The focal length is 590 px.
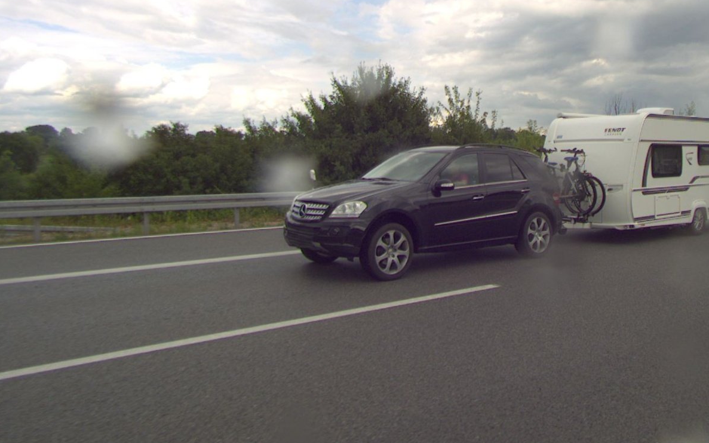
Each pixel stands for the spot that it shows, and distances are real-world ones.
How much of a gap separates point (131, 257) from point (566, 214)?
687cm

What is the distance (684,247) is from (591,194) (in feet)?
5.99

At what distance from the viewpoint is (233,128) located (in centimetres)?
2299

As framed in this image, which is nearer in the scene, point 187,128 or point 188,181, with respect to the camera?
point 188,181

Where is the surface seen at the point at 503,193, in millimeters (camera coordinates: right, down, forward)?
(2267, -408, 8794)

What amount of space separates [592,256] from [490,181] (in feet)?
6.74

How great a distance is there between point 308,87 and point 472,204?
1723 cm

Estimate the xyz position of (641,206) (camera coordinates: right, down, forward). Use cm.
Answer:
(537, -23, 1057)

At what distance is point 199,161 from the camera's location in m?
19.9

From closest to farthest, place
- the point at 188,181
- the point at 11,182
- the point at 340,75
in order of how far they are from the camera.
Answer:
the point at 188,181 < the point at 11,182 < the point at 340,75

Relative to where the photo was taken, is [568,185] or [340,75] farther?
[340,75]

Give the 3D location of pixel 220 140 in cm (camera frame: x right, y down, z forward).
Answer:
(-431, -257, 1987)

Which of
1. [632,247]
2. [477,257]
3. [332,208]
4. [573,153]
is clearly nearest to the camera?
[332,208]

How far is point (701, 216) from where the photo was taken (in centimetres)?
1190

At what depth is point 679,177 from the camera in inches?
445

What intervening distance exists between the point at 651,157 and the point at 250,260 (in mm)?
7532

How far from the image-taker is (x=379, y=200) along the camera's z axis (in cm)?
782

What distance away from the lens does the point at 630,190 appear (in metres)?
10.6

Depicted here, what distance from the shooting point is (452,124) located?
2485cm

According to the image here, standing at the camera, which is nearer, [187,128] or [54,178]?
[54,178]

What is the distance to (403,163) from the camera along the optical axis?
965cm

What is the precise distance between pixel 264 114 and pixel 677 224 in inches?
717

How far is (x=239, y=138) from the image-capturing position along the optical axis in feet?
66.3
